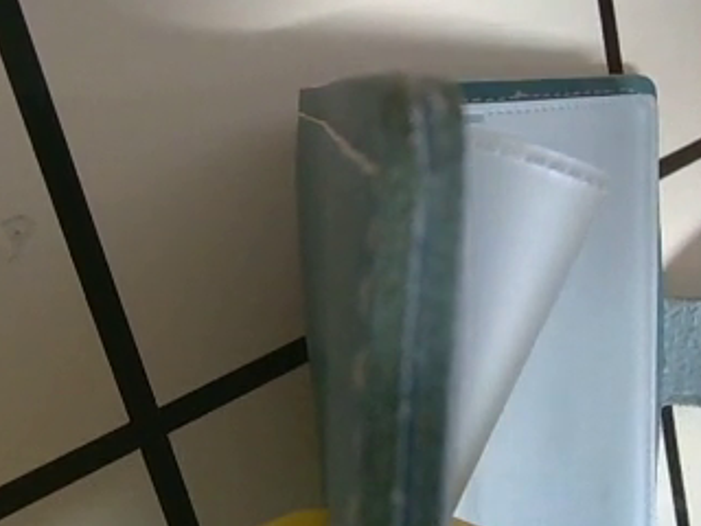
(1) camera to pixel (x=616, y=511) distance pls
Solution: 0.154 meters
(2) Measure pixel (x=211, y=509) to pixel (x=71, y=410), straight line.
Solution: 0.026 meters
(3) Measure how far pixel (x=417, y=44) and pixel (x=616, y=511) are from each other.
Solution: 0.089 meters
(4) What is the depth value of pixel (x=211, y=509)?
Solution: 0.122 meters
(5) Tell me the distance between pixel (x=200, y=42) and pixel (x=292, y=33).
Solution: 0.014 meters
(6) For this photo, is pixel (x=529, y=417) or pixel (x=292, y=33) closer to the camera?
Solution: pixel (x=292, y=33)
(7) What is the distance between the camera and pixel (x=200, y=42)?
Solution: 0.111 meters
